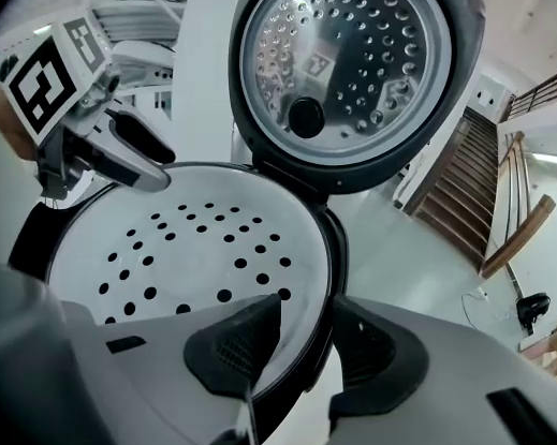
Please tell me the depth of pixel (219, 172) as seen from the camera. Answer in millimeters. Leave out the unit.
186

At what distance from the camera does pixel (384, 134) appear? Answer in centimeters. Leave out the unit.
11.3

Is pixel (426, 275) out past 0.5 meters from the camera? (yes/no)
Yes

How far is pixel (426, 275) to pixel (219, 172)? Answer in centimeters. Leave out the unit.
173.7

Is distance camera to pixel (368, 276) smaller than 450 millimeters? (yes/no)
No

